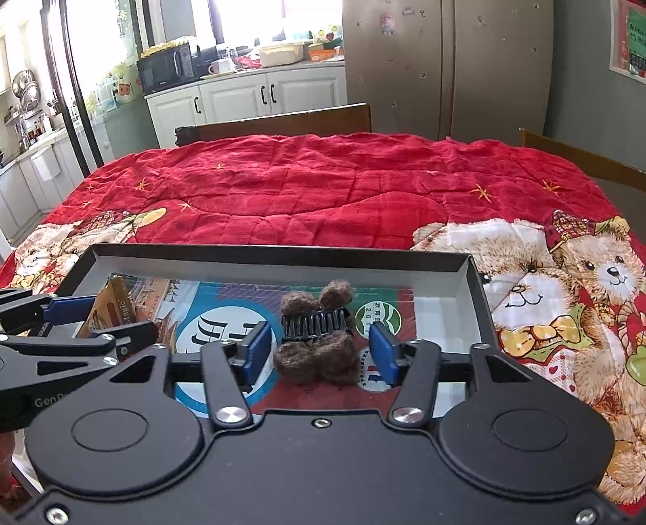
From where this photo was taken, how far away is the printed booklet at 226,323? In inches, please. Approximately 7.6 in
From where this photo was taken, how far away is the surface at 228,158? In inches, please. Approximately 16.2 in
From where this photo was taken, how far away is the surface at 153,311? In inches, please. Approximately 8.0 in
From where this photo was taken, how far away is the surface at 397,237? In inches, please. Approximately 10.2 in
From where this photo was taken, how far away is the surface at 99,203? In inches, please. Approximately 15.0 in
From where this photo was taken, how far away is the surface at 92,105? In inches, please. Approximately 50.5 in
